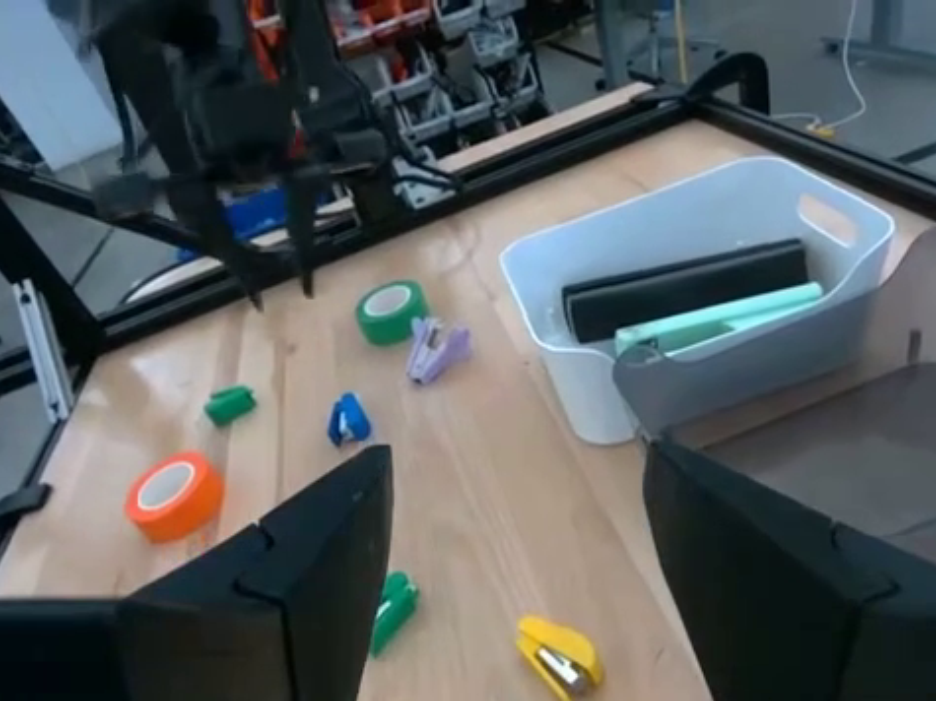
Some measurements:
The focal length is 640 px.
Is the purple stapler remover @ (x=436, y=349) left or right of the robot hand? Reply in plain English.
left

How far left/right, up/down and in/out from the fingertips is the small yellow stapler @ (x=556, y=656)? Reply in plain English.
I'd say 32 mm right, 159 mm down and 114 mm forward.

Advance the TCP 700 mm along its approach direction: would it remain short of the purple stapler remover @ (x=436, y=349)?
no

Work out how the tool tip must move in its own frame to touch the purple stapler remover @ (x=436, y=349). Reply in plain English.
The TCP reaches the purple stapler remover @ (x=436, y=349) after a tool-frame translation of 26 mm left, 107 mm down and 355 mm forward.

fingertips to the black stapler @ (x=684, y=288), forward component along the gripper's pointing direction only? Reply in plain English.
Approx. 292 mm.

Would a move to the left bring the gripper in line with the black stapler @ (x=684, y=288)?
no

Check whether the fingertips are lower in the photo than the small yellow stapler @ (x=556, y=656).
No.

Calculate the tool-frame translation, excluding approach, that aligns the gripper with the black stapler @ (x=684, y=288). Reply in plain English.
To line the gripper up with the black stapler @ (x=684, y=288) in its own frame, it should move 131 mm right and 43 mm down.

